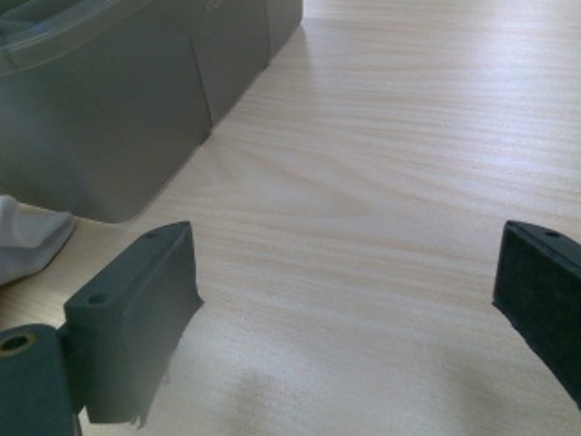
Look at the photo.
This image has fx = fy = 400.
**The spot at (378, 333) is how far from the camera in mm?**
121 millimetres

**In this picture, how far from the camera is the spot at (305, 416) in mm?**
108 millimetres

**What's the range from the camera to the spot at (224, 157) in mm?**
190 millimetres

